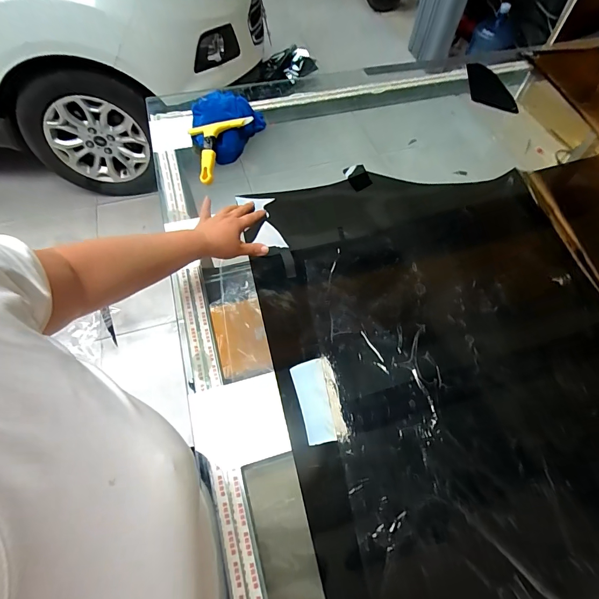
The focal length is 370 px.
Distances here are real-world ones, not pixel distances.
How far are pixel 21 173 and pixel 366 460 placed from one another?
2280mm

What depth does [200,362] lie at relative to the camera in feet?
1.711

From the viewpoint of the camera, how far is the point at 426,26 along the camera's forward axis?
91.04 inches

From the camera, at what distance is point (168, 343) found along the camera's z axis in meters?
1.466

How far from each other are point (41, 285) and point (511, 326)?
1041mm

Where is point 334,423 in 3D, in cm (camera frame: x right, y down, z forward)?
(4.5, 16.1, 47.7)

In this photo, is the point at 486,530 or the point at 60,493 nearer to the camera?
the point at 60,493

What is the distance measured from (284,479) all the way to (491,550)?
40.9cm

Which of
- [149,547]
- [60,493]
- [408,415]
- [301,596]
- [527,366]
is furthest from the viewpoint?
[301,596]

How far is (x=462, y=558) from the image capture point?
0.402 meters

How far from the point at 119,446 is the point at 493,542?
0.416m

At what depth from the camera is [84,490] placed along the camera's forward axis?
0.710 feet

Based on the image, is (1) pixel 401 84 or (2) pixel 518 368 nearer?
(2) pixel 518 368

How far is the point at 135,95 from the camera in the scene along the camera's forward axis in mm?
1508

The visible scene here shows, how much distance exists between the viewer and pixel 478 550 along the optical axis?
0.407 m

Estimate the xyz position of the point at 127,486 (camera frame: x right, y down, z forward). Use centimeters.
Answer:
(-11.1, 12.1, 23.7)

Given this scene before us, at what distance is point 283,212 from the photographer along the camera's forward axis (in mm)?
670

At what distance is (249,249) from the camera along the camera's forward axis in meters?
0.597

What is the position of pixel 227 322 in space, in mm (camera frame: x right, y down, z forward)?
(-187, 59, 947)

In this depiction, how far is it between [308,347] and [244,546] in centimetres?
52.6

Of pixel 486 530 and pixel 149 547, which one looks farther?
pixel 486 530

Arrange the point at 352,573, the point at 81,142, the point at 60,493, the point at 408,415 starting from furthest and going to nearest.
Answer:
the point at 81,142
the point at 408,415
the point at 352,573
the point at 60,493

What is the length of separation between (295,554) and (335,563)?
11.78 inches
